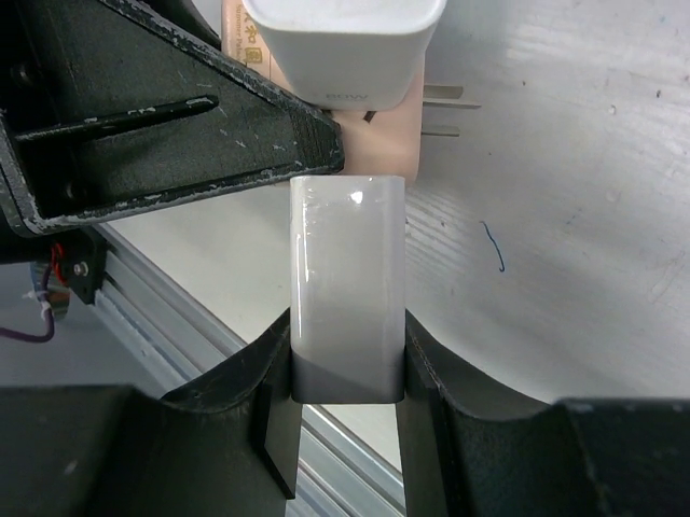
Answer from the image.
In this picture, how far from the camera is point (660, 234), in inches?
6 in
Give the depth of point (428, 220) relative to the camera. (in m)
0.20 m
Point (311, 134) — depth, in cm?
11 cm
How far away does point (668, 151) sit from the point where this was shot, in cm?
14 cm
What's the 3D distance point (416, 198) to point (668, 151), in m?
0.10 m
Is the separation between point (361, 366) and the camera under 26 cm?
Yep
